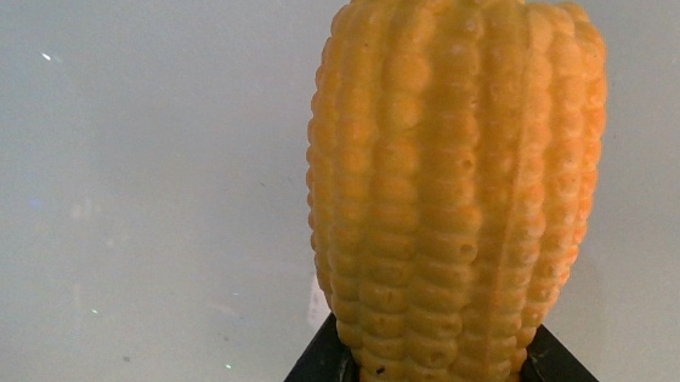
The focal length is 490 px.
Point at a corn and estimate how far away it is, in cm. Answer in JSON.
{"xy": [455, 205], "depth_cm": 6.5}
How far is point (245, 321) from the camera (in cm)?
18.7
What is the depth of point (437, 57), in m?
0.065
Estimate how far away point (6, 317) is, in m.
0.201
